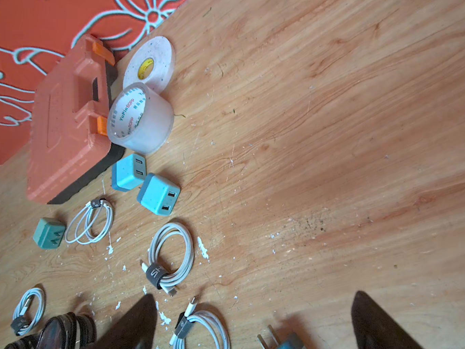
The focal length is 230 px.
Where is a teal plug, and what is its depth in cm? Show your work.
Position in the image: (48, 235)
Edges: (35, 229), (62, 238)
Size in pixels = √((62 − 35)² + (238 − 229)²) = 28 px
Real size ≈ 5.0 cm
Distance from the camera = focal length × real size ÷ size in pixels = 230 × 5.0 ÷ 28 = 41.1 cm
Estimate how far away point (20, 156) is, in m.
0.601
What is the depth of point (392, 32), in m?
0.242
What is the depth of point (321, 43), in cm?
27.8
